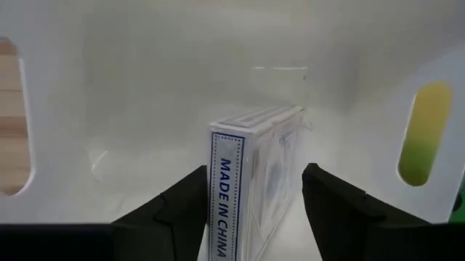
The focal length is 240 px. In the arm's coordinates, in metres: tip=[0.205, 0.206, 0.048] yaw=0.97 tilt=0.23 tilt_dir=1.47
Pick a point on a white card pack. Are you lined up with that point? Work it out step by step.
White card pack: pixel (243, 181)
Spot straight below the gripper: (232, 140)
Offset right in the picture ≈ -0.012 m (measured in the arm's xy plane; from this camera angle, the point appears right of the landing spot)
Offset up in the picture ≈ 0.009 m (measured in the arm's xy plane; from this camera angle, the point appears below the landing spot)
Picture right, in the arm's axes = (cos(yaw), sin(yaw)) = (cos(0.97), sin(0.97)) = (0.565, 0.825)
Picture up, in the arm's axes = (-sin(yaw), cos(yaw)) = (-0.825, 0.565)
Move = offset right × picture right + offset up × picture up = -0.012 × (0.565, 0.825) + 0.009 × (-0.825, 0.565) = (-0.014, -0.005) m
Target = tip + move = (0.205, 0.206) + (-0.014, -0.005) = (0.191, 0.201) m
Length of the move = √((-0.014)² + (-0.005)²) = 0.015 m
Lined up (within 0.02 m)? 0.015 < 0.02, so yes
